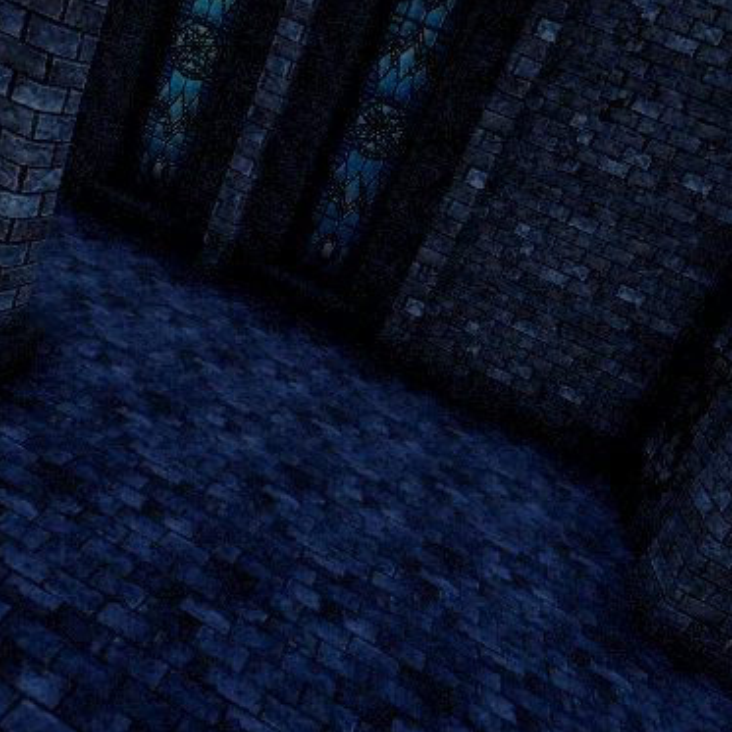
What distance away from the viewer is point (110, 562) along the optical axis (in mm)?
4208

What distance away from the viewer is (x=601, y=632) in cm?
593

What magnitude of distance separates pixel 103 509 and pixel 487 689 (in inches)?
118

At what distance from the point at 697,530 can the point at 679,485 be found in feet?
4.43

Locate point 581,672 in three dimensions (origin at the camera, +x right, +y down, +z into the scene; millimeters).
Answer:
(1673, 2361, 5360)

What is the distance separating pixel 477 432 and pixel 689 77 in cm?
505

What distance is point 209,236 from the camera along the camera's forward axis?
912 cm

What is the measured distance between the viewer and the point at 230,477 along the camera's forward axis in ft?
18.1

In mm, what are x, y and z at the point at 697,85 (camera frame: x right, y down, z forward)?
(3928, -3364, 7390)

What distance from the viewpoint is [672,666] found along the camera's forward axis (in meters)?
5.95

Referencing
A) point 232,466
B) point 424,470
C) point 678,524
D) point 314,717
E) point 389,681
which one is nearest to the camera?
point 314,717

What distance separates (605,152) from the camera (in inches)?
308

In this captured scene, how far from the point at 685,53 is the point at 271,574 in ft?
24.0

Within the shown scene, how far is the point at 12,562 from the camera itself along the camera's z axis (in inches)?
153

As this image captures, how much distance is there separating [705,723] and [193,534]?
4.30m

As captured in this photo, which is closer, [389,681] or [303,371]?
[389,681]

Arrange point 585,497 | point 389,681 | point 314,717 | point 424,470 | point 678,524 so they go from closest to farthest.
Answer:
1. point 314,717
2. point 389,681
3. point 678,524
4. point 424,470
5. point 585,497

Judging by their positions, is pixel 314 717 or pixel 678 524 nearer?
pixel 314 717

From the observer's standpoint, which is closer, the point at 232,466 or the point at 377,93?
the point at 232,466

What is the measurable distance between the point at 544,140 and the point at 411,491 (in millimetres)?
4712

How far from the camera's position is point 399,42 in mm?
8219

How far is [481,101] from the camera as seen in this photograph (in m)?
8.06

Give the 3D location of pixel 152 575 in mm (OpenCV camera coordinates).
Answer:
(-1431, 1368, 4268)
